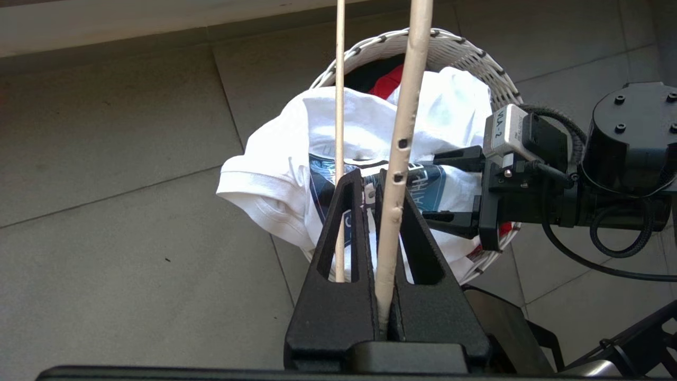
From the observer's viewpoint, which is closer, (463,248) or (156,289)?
(463,248)

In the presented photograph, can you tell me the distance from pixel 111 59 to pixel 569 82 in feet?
3.686

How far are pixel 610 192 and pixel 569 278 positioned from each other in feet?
2.941

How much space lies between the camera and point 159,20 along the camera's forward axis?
54.5 cm

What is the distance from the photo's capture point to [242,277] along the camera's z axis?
710mm

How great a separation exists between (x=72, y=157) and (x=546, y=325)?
1.204 meters

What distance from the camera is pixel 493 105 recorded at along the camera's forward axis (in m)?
0.516

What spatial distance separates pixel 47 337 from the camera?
0.611 metres

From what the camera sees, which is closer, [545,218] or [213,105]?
[545,218]

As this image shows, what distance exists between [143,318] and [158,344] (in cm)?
6.0

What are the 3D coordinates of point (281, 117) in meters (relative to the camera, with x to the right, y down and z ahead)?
(-0.058, -0.080, 0.356)

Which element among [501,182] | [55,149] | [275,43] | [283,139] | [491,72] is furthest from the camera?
[275,43]

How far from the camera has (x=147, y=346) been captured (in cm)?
66.1

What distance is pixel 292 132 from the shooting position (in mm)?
347

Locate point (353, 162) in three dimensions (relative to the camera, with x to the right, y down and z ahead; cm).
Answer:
(1.6, -3.4, 36.6)

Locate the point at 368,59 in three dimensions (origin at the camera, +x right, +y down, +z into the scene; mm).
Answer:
(40, -179, 456)

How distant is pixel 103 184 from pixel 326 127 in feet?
1.619

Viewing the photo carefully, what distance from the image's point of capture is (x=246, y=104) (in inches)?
27.55

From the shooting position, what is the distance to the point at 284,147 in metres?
0.338

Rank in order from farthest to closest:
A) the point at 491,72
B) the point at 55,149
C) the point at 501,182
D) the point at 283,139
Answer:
the point at 55,149, the point at 491,72, the point at 283,139, the point at 501,182

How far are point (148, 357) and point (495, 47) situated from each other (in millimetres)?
1057

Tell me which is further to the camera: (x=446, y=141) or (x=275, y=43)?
(x=275, y=43)

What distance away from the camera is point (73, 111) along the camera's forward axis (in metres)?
0.609
